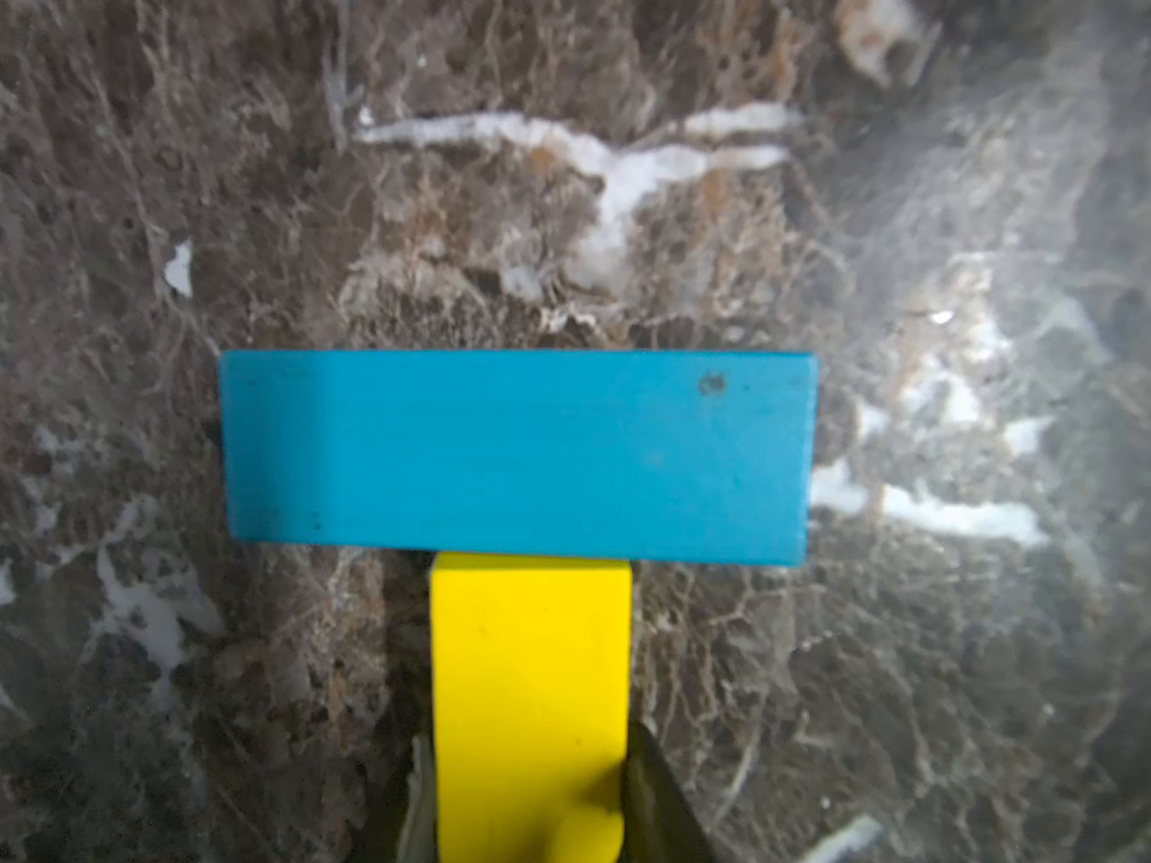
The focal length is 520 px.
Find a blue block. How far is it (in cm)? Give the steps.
Location: (518, 453)
Opposite edges: (223, 447), (810, 459)
Size in pixels = sqrt((810 - 223)**2 + (459 - 447)**2) = 587 px
Physical size ~ 8.8 cm
Distance = focal length * physical size / size in pixels = 520 * 8.8 / 587 = 7.8 cm
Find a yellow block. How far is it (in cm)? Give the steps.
Location: (528, 618)
Opposite edges: (435, 742), (625, 742)
Size in pixels = 625 - 435 = 190 px
Physical size ~ 2.9 cm
Distance = focal length * physical size / size in pixels = 520 * 2.9 / 190 = 7.9 cm
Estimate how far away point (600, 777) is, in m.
0.080
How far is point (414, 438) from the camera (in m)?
0.079
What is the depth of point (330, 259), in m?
0.093
